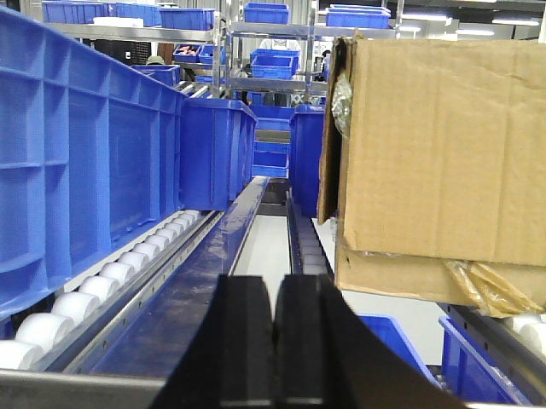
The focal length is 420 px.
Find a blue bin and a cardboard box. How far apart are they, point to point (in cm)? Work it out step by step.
Blue bin: pixel (77, 162), depth: about 32.0 cm
Cardboard box: pixel (435, 145), depth: about 30.3 cm
Offset in the image plane: about 26.3 cm
Depth offset = 32.0 - 30.3 = 1.7 cm
Total distance = sqrt(offset in the image plane^2 + depth offset^2) = sqrt(26.3^2 + 1.7^2) = 26.4 cm
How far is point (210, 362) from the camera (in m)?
0.075
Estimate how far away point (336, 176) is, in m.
0.371
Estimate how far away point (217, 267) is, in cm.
36.6
